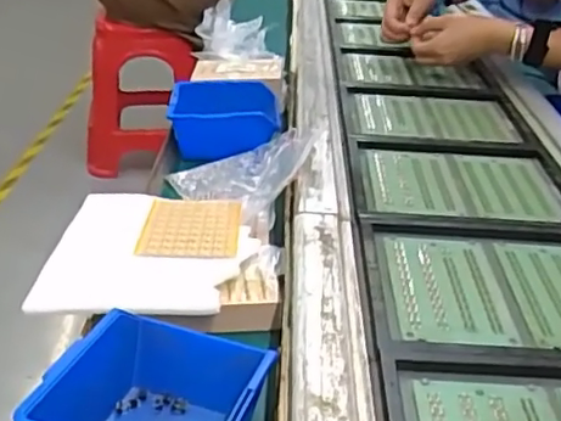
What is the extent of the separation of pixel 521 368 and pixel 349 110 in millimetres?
458

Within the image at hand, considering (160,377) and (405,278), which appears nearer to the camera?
(160,377)

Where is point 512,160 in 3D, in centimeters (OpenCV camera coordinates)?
(25.0, -5.4, 76.1)

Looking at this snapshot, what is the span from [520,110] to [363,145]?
0.776 ft

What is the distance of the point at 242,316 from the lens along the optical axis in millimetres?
566

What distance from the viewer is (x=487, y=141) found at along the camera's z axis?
0.78 m

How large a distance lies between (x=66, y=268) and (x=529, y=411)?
0.36 meters

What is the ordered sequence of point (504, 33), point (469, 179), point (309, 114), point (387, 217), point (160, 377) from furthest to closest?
point (504, 33) → point (309, 114) → point (469, 179) → point (387, 217) → point (160, 377)

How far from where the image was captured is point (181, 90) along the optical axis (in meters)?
0.92

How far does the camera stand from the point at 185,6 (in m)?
2.01

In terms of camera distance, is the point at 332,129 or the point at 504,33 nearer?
the point at 332,129

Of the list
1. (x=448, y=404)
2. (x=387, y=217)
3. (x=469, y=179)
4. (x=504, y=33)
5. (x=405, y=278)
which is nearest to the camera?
(x=448, y=404)

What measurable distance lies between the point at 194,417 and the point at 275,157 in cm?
27.5

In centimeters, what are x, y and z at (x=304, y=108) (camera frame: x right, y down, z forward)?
(2.9, -12.0, 84.0)

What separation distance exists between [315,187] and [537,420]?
30.0 centimetres

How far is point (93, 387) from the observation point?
0.48 metres

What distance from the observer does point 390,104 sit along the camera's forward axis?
35.46 inches

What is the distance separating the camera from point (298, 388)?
0.43m

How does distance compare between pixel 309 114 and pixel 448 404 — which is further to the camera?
pixel 309 114

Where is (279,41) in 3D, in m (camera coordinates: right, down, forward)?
(-0.002, -0.287, 1.209)

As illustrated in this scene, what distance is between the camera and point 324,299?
509mm

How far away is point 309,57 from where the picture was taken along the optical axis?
3.327 feet

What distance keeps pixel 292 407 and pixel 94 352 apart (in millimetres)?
146
